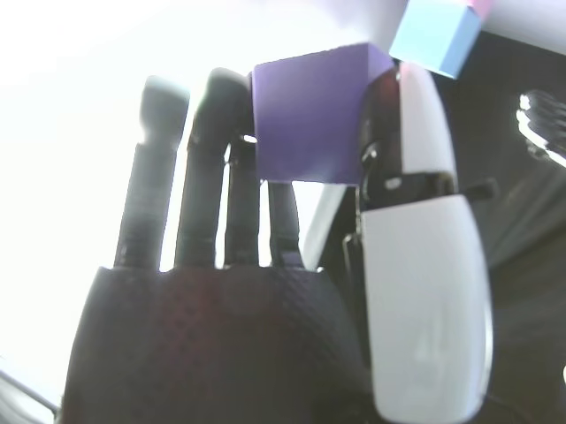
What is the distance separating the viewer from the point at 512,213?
753 mm

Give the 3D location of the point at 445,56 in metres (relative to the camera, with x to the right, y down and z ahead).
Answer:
(0.146, -0.156, 0.246)

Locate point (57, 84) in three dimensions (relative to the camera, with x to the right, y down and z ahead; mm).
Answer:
(-168, -107, 198)

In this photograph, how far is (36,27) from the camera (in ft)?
0.568

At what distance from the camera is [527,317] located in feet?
2.374

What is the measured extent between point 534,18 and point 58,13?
1.840 feet

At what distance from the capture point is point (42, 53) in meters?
0.182

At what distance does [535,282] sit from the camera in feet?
2.352

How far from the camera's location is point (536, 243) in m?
0.719

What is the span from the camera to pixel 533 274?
720 mm

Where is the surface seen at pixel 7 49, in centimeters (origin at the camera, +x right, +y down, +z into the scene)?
(-18.2, -11.8, 17.0)

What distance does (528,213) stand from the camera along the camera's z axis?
726 mm

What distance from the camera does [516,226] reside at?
0.748m
